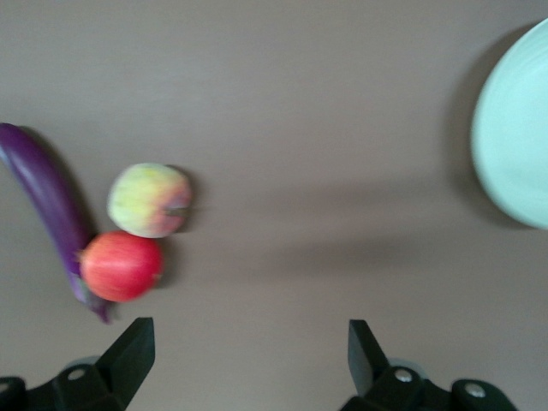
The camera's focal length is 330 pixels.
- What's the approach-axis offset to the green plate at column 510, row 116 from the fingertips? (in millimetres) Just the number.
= 202
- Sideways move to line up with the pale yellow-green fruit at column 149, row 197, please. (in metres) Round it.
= 0.11 to the left
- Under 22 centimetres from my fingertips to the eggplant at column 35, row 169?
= No.
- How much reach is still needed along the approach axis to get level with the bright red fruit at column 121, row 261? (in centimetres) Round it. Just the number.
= 18
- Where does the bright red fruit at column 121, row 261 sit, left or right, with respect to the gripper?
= left
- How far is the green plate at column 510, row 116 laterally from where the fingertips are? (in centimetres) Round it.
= 26 to the right
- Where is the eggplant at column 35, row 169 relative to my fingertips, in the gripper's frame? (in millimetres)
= 243 to the left / 78 up / 197 forward
